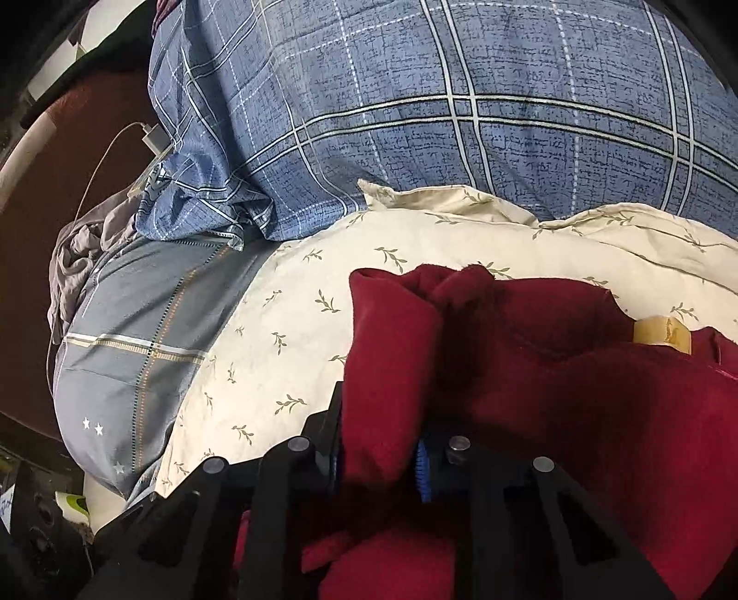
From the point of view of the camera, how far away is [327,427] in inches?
3.43

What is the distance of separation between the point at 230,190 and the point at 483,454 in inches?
12.98

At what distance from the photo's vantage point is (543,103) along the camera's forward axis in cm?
11.0

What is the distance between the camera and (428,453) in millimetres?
76

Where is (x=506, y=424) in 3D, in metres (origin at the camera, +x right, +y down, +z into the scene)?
(0.054, 0.045, 0.099)

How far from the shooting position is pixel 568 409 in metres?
0.094

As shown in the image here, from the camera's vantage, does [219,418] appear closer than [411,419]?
No

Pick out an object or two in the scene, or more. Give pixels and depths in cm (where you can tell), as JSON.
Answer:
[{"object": "tan label", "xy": [662, 334]}, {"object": "red garment", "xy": [577, 393], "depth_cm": 9.6}, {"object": "pillow", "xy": [300, 332], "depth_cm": 19.9}]

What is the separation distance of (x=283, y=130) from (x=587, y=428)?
1.025 ft

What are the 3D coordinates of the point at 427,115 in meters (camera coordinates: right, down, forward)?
(0.036, -0.133, 0.153)

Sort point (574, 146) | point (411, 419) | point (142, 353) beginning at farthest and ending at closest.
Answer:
1. point (142, 353)
2. point (574, 146)
3. point (411, 419)

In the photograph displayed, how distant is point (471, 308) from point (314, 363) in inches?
4.23

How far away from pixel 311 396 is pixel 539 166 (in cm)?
20.9

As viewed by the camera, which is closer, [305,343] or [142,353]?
[305,343]

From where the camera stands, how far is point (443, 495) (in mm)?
65

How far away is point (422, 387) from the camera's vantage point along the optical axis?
0.316 feet

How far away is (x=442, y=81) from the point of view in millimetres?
133

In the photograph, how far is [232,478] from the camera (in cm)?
6.4
